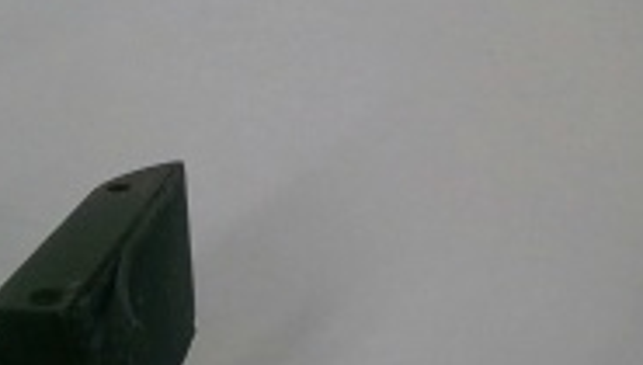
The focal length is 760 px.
[request] does the spot at (88,359) sit closer to the lens than the spot at (140,154) does
(Y/N)
[reply] Y
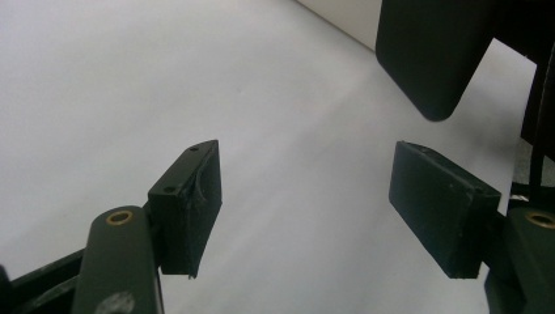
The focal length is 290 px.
[request] does the spot at (516,130) sit closer to the lens than the spot at (101,130) does
(Y/N)
[reply] N
